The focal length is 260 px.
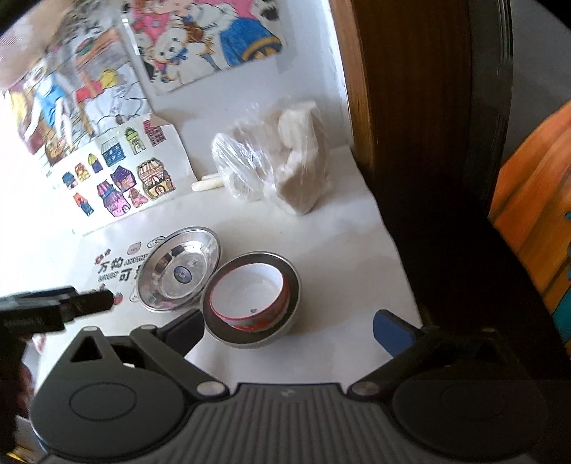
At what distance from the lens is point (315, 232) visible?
401 millimetres

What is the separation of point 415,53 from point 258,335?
45.3 centimetres

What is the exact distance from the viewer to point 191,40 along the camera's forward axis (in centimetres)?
34.7

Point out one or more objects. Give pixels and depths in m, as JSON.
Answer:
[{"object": "white bowl", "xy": [246, 294], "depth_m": 0.314}]

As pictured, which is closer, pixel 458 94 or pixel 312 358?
pixel 312 358

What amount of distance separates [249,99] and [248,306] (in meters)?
0.389

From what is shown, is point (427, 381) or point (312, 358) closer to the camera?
point (427, 381)

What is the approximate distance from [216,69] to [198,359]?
1.592 feet

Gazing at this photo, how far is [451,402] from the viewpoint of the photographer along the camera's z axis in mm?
45

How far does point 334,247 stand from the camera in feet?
1.218

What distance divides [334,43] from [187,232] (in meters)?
0.435

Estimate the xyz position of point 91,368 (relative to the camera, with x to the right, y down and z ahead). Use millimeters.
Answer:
(-54, 33, 52)

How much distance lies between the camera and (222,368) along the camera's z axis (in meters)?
0.293

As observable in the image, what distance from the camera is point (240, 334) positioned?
0.894 ft

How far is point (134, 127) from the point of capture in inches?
17.44

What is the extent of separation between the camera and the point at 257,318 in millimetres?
261

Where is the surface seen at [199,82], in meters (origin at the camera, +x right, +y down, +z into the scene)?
(-0.171, -0.315, 0.412)

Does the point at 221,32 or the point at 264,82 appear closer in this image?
the point at 221,32
